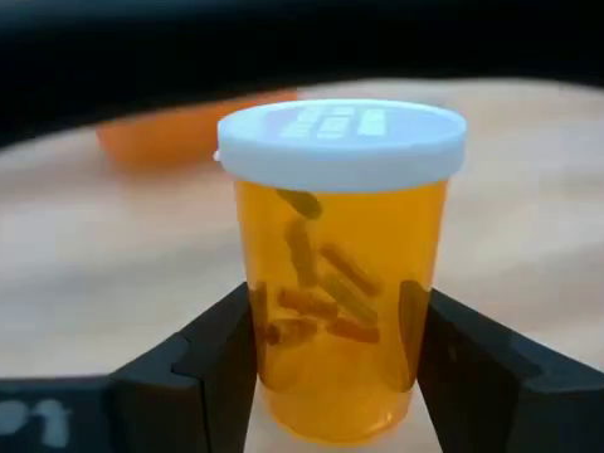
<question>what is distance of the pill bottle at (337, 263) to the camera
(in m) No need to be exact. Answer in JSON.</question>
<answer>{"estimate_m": 0.07}</answer>
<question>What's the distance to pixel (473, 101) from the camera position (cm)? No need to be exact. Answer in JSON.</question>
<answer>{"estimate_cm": 27}</answer>
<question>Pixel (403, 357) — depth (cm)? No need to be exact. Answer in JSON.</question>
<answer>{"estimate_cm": 9}</answer>
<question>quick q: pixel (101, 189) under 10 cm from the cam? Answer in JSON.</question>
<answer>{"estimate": false}</answer>
